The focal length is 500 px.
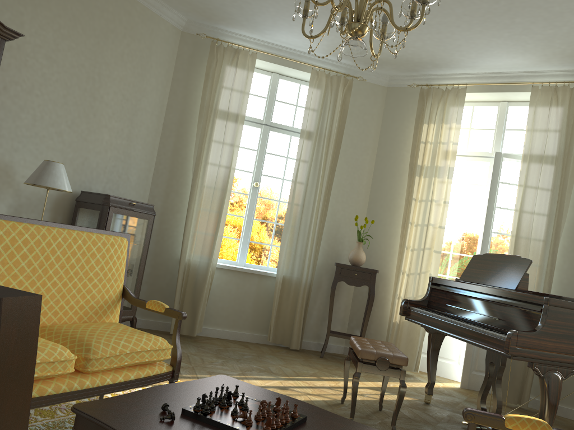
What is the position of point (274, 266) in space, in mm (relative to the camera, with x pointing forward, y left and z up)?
(6398, 162, -660)

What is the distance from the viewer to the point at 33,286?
2.57 metres

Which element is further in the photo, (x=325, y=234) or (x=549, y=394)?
(x=325, y=234)

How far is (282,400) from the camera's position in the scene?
88.3 inches

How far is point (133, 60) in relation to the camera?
5325mm

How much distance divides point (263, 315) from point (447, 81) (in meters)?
3.63

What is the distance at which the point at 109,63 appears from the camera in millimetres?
5072

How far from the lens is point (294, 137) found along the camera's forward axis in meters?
6.51

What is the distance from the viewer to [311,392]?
4270 mm

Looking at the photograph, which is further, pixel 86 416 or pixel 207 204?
pixel 207 204

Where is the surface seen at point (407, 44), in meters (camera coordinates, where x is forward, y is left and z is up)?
(5.43, -1.31, 1.86)

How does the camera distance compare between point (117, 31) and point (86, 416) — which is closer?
point (86, 416)

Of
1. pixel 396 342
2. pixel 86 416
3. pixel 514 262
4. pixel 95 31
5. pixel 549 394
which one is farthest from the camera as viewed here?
pixel 396 342

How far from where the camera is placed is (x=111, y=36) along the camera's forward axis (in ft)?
16.6

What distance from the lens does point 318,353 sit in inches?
238

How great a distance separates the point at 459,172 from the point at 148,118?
3796 millimetres

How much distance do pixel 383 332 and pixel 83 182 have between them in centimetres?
381

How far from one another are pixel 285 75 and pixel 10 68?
3.30m

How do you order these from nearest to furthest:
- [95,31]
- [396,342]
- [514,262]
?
[514,262]
[95,31]
[396,342]

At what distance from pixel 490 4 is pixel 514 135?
6.64 ft

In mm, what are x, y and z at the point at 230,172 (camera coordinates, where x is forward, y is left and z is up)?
(5724, 649, 487)

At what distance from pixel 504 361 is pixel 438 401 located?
1045 millimetres

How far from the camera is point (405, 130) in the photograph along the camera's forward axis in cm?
629
